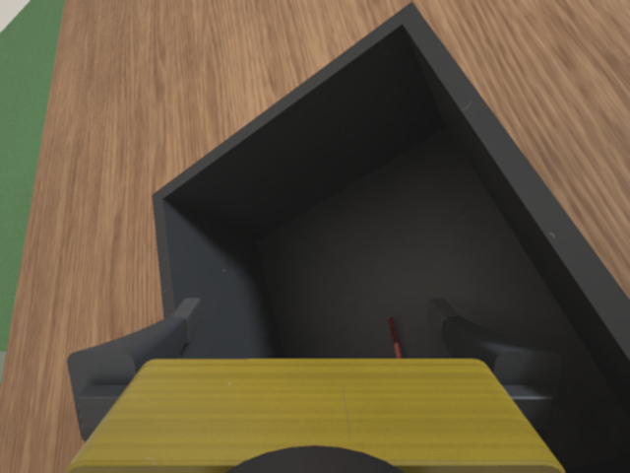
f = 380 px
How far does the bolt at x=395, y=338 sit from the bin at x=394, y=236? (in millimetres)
Approx. 59 millimetres.

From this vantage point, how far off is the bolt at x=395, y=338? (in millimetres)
Approx. 205 millimetres.

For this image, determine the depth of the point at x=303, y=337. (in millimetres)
Approx. 237 millimetres.

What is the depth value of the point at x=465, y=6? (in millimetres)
Approx. 253 millimetres.

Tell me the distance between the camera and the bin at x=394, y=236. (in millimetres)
Approx. 226 millimetres.

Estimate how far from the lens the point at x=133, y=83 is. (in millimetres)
Approx. 460 millimetres.

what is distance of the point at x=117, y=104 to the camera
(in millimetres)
Approx. 464 millimetres.

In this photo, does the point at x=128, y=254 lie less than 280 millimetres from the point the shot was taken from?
No.

